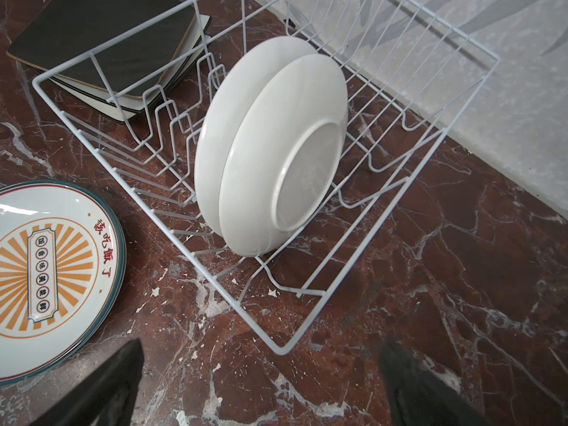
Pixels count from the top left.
what's the real distance the black square plate @ (89, 25) to the round sunburst plate @ (18, 276)
[1] 8.7 in [2] 33.1 in [3] 13.5 in [4] 21.2 in
-> [3]
Range to the point at (233, 19)?
[1] 10.8 in [2] 17.9 in [3] 48.8 in [4] 29.5 in
-> [2]
Give me the depth of the black square plate @ (89, 25).
[1] 53.6 in [2] 13.0 in [3] 26.4 in
-> [2]
Is the round sunburst plate @ (18, 276) nearer the camera than the point at (476, 275) is?
[1] Yes [2] No
-> [1]
What's the distance between the point at (186, 299) and the point at (476, 275)?
[1] 30.5 in [2] 15.8 in [3] 58.7 in [4] 113.1 in
-> [2]
Pick the nearer of the point at (354, 88) and the point at (7, 291).
[1] the point at (7, 291) [2] the point at (354, 88)
-> [1]
What depth does the camera see the point at (186, 299) at?
[1] 10.9 in [2] 5.4 in [3] 2.6 in [4] 1.3 in
-> [1]
